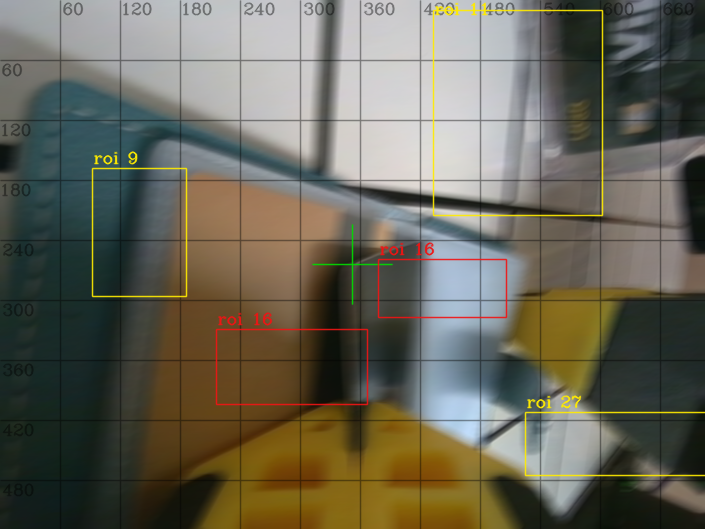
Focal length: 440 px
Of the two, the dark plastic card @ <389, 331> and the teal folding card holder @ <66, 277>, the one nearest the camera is the teal folding card holder.
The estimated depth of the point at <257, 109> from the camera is 3.5 inches.
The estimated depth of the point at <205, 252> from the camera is 2.7 inches.
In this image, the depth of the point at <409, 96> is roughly 4.8 inches.
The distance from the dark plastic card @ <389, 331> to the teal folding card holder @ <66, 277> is 2.8 inches.
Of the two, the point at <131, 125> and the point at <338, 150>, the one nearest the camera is the point at <131, 125>.
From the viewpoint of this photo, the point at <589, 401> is 5.6 inches away.
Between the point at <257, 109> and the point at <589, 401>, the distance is 5.4 inches.
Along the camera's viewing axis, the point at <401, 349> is 4.5 inches out.
